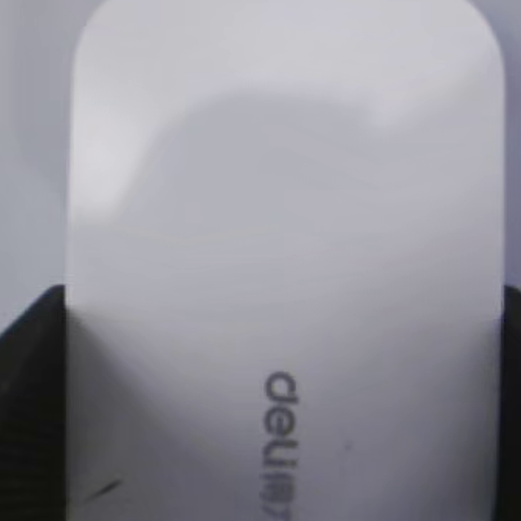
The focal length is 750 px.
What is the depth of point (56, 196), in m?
0.139
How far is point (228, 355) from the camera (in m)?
0.104
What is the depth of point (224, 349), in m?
0.104
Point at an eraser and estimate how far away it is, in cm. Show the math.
Position in the image: (285, 215)
Edge pixels: (67, 267), (503, 275)
Size in the image = √((503 - 67)² + (275 - 267)²) = 436 px
Real size ≈ 6.0 cm
Distance = focal length × real size / size in the image = 750 × 6.0 / 436 = 10.3 cm
